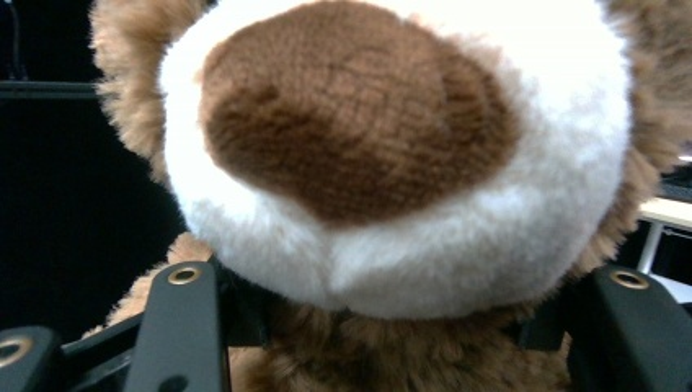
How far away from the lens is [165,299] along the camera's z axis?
66mm

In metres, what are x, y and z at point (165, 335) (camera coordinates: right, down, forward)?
(-0.030, 0.023, 0.058)

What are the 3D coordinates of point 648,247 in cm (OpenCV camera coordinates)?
(113.9, 19.5, 132.1)

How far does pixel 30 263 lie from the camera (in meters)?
1.056

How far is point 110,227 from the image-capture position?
3.843 ft

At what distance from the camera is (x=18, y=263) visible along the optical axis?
1.039 metres

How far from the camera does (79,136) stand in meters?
1.055

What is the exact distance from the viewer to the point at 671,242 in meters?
1.356

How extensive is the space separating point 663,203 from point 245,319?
4.643 feet

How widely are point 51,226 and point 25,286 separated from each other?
0.195m

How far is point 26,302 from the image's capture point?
42.28 inches

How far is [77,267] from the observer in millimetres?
1137

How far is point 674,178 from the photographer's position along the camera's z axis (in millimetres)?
1238

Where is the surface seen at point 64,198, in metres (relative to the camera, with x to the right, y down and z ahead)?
(-0.854, 0.009, 1.070)
